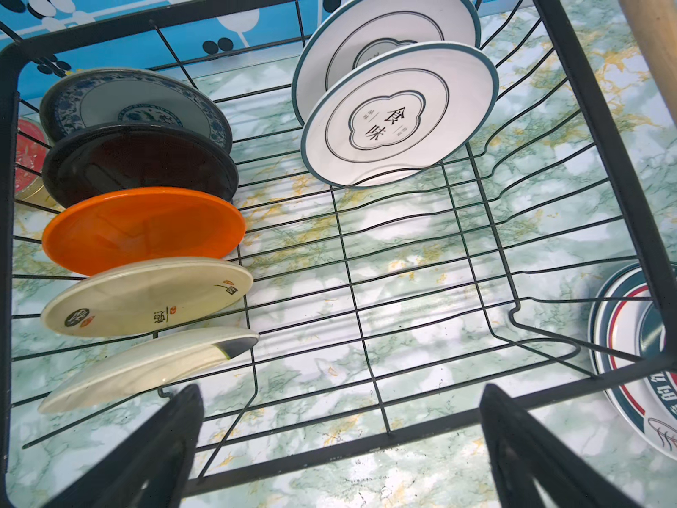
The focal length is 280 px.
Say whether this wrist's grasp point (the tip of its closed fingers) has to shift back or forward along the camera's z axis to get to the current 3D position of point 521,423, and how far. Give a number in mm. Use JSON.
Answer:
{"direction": "back", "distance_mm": 27}

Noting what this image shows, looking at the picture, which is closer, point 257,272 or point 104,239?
point 104,239

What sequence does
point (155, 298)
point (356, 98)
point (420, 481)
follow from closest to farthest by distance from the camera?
point (356, 98), point (155, 298), point (420, 481)

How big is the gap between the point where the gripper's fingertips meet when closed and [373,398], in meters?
0.245

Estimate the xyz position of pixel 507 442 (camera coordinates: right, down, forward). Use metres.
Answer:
(0.044, 0.046, 0.077)

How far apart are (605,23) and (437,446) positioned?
0.569 metres

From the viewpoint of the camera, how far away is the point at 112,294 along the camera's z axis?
241mm

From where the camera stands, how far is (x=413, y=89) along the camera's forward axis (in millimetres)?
230

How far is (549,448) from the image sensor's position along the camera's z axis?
63mm

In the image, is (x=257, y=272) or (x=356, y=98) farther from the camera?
(x=257, y=272)

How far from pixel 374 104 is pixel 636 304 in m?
0.352

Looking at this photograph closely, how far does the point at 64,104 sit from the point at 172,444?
0.282 meters

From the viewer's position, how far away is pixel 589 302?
327 millimetres

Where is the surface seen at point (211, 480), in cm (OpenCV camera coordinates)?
(-7.2, 11.9, 16.9)

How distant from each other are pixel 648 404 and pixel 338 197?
39.1 cm

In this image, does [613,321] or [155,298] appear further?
[613,321]

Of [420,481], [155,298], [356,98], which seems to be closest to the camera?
[356,98]

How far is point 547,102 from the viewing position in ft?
1.190

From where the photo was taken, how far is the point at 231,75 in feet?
1.225

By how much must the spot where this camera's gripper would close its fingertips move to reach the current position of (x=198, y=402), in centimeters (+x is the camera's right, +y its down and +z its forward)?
(-4.8, 0.3, 0.5)

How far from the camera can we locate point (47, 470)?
31.1cm

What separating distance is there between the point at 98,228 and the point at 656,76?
1.282ft

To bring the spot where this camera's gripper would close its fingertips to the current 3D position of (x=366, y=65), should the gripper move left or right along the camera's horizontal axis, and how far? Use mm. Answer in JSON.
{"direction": "right", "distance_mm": 19}

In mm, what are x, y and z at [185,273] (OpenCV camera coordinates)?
(-139, 16, 259)

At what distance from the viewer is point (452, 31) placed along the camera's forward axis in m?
0.236

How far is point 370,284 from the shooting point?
13.04 inches

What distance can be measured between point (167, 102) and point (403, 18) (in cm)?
22.0
